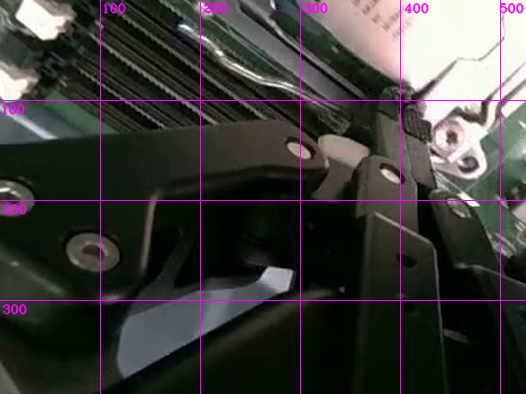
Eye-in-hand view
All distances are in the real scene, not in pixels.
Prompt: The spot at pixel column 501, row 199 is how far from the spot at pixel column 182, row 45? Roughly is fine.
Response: 4 inches

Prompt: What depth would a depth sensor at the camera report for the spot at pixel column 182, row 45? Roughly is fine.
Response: 6 inches

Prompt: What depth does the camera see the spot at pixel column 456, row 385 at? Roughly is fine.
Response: 3 inches

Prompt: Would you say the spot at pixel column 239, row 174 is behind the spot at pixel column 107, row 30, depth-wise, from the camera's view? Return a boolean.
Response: false

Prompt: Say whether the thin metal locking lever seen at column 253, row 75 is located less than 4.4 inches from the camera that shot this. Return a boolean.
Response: false

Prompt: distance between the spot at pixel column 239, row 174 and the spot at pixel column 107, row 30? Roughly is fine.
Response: 3 inches

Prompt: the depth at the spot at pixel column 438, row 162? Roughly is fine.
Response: 6 inches

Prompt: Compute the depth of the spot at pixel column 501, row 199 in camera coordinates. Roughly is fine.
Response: 7 inches

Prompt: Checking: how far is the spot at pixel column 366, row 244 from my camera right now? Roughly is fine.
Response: 4 inches

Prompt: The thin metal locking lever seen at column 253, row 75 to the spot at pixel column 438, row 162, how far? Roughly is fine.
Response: 2 inches

